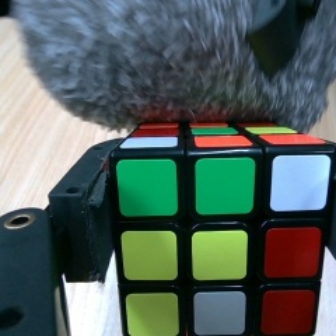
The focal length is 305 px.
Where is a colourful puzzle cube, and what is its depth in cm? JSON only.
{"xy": [220, 231], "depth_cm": 8.0}
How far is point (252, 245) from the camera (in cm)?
8.1
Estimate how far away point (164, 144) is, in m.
0.077
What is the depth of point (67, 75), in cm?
9.3
